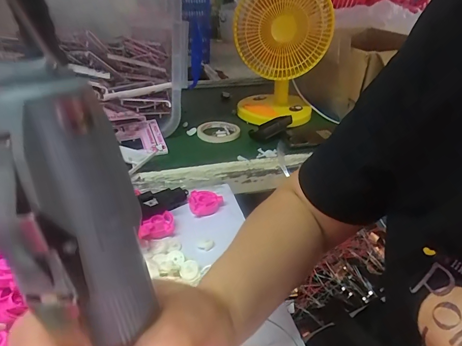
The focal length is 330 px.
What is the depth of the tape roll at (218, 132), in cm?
78.2
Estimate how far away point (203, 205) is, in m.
0.531
